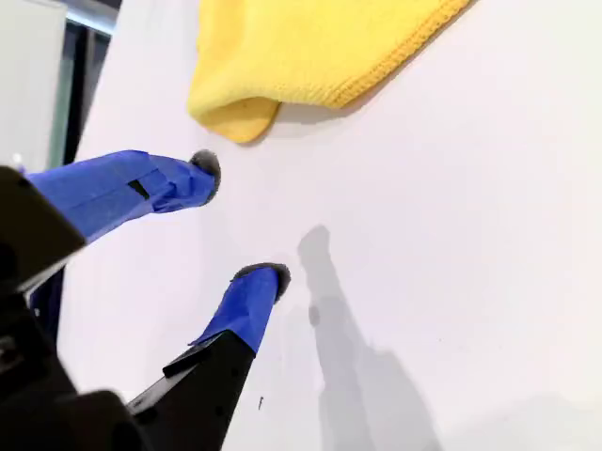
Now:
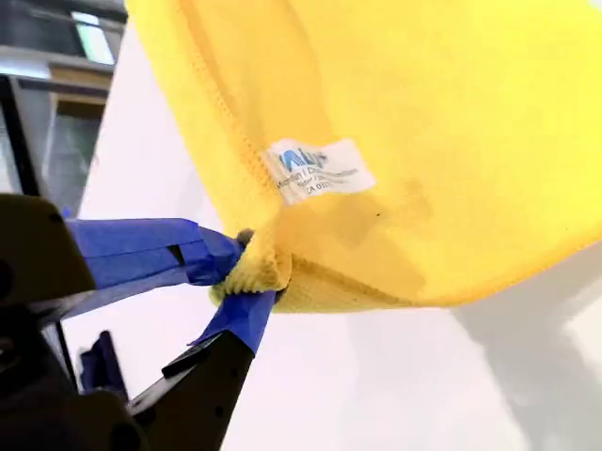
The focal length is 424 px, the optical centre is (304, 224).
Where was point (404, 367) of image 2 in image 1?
[156, 308]
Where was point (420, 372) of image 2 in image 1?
[161, 313]
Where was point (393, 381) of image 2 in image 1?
[149, 321]
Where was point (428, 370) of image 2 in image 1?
[165, 312]
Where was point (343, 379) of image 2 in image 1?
[129, 317]
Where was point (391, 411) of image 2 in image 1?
[142, 351]
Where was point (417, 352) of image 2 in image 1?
[164, 293]
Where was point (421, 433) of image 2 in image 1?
[151, 376]
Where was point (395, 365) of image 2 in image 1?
[153, 306]
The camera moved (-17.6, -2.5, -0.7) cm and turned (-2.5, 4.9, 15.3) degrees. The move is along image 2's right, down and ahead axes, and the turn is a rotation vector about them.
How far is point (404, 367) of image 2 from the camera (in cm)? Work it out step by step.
Match in image 1: (156, 308)
Lens distortion: small
Without the rotation = (156, 308) rotated by (2.5, -4.9, -15.3) degrees = (142, 333)
Shift in x = 142 - 404 = -262 px
Pixels from centre = 142 - 304 = -162 px
Depth = (focal length * move right - pixels from centre * move ahead) / shift = (424 * (-17.6) - (-162) * (-0.7)) / (-262) = (-7462.4 - 113.4) / (-262) = -7575.8 / (-262) = 28.9 cm
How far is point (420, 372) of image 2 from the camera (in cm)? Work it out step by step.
Match in image 1: (161, 313)
Lens distortion: small
Without the rotation = (161, 313) rotated by (2.5, -4.9, -15.3) degrees = (149, 336)
Shift in x = 149 - 420 = -271 px
Pixels from centre = 149 - 304 = -155 px
Depth = (focal length * move right - pixels from centre * move ahead) / shift = (424 * (-17.6) - (-155) * (-0.7)) / (-271) = (-7462.4 - 108.5) / (-271) = -7570.9 / (-271) = 27.9 cm
